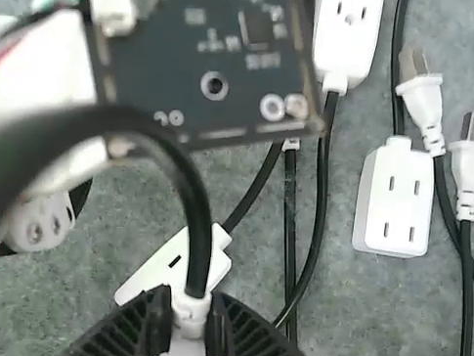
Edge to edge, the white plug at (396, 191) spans 4 centimeters.
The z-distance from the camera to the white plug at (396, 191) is 22 centimeters.
